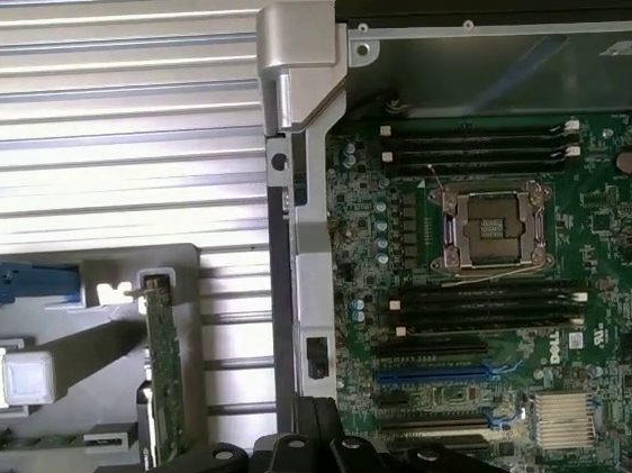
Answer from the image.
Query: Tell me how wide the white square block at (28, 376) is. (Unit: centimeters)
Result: About 2.7 centimeters.
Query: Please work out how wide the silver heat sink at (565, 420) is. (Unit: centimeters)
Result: About 4.8 centimeters.
